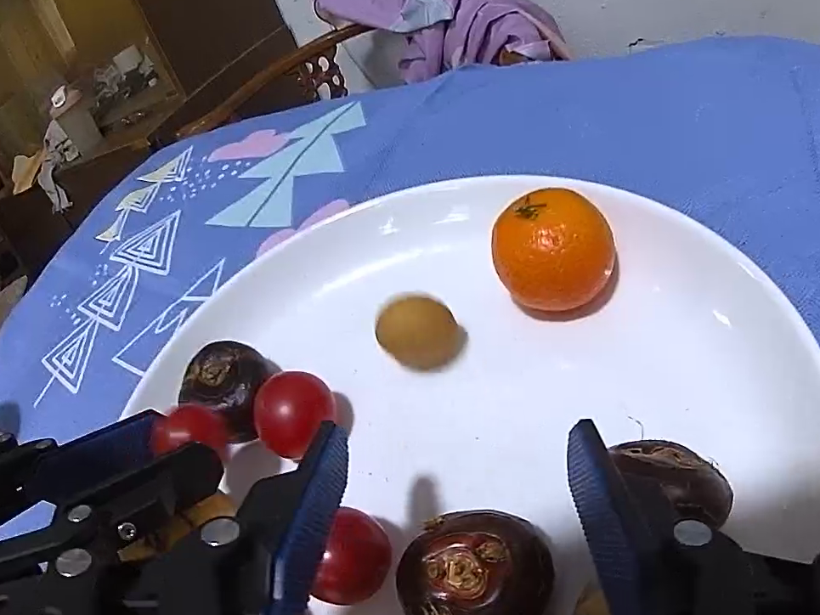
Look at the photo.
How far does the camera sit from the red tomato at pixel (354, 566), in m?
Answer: The camera is 0.128 m from the red tomato at pixel (354, 566).
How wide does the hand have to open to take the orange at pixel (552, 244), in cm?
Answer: About 4.4 cm.
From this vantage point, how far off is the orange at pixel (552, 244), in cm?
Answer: It's 17.7 cm away.
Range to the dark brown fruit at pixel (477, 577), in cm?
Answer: Looks like 11.8 cm.
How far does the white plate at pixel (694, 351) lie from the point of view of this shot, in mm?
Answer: Close to 164 mm.
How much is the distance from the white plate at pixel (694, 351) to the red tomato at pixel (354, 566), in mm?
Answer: Best guess: 126 mm.
